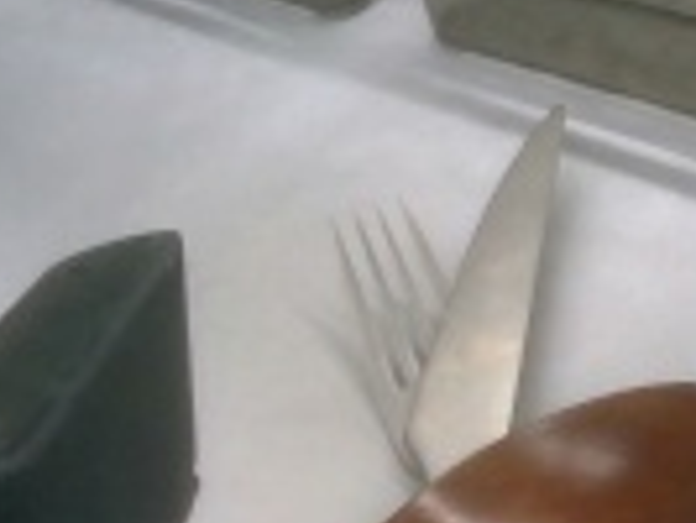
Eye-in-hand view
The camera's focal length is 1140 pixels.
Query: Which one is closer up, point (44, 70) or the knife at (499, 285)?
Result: the knife at (499, 285)
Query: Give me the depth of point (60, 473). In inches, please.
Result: approx. 2.9 inches
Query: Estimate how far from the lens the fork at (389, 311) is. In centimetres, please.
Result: approx. 26.1 centimetres
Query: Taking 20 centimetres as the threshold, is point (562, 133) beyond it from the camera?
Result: yes
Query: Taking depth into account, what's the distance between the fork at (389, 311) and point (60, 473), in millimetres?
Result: approx. 189 millimetres
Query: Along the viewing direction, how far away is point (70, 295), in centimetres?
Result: approx. 9.0 centimetres
